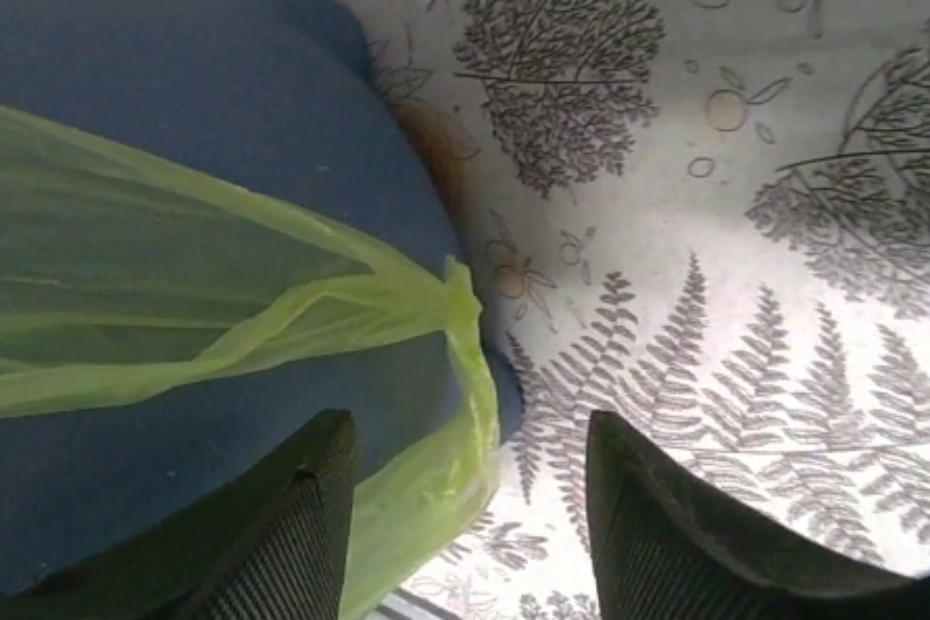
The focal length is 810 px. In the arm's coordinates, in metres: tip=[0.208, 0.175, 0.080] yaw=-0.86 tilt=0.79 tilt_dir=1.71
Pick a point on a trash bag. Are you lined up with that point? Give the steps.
Trash bag: pixel (1, 264)
Going straight down, the gripper lands at: (660, 290)
Gap right in the image ≈ -0.054 m
Gap up in the image ≈ 0.034 m
Image right, in the arm's axes = (cos(yaw), sin(yaw)) = (cos(-0.86), sin(-0.86)) = (0.652, -0.758)
Image up, in the arm's axes = (-sin(yaw), cos(yaw)) = (0.758, 0.652)
Move = gap right × image right + gap up × image up = -0.054 × (0.652, -0.758) + 0.034 × (0.758, 0.652) = (-0.009, 0.063) m
New position = tip + move = (0.208, 0.175) + (-0.009, 0.063) = (0.199, 0.238) m
Distance to move = √((-0.009)² + 0.063²) = 0.064 m
Lined up (within 0.02 m)? 0.064 ≥ 0.02, so no
